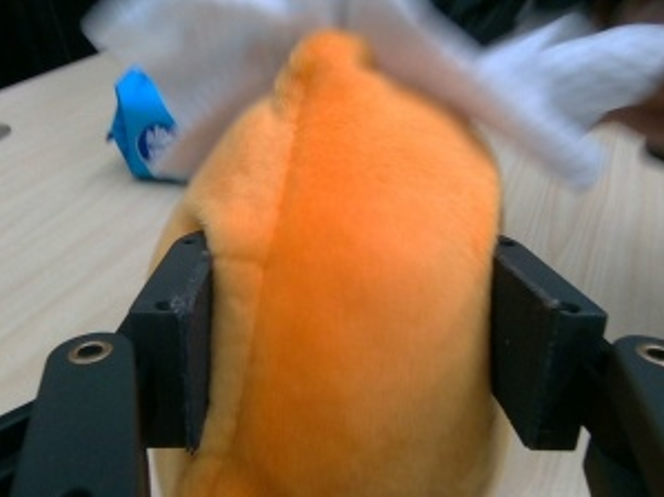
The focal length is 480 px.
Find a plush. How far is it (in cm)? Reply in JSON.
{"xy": [340, 203], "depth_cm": 10.1}
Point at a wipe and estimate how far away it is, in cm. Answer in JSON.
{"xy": [203, 23], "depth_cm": 12.1}
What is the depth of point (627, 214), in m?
0.295
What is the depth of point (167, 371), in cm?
6.9
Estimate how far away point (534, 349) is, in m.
0.074
